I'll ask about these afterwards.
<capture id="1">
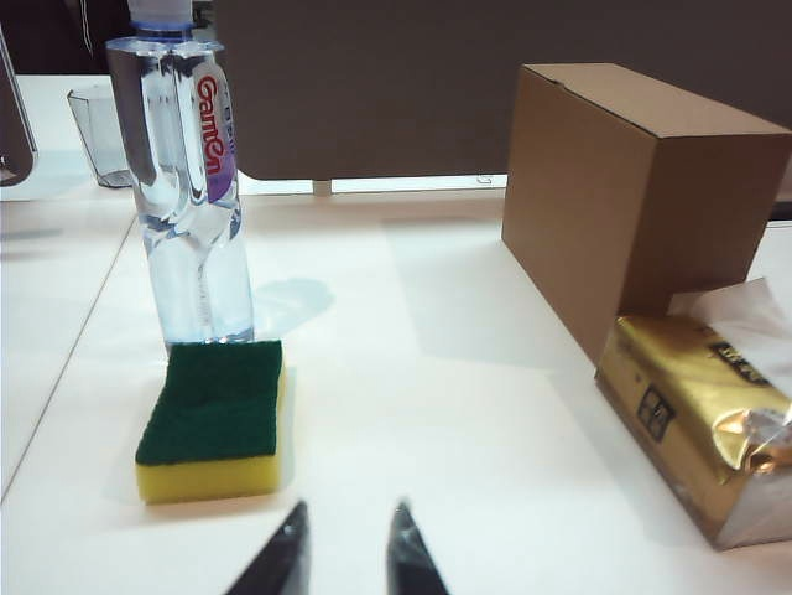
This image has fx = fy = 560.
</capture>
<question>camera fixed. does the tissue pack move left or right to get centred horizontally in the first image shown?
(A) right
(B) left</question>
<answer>(B) left</answer>
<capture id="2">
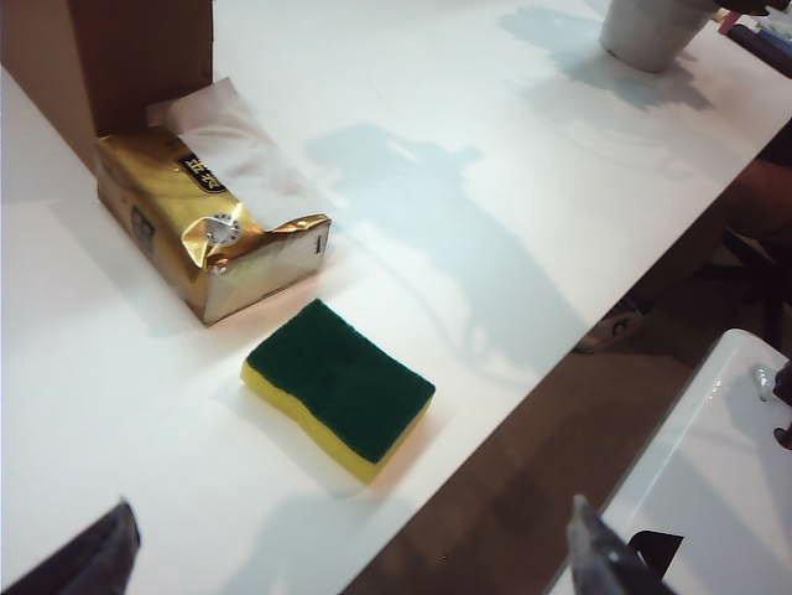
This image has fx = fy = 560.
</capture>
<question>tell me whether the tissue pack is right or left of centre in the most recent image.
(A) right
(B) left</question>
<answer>(B) left</answer>
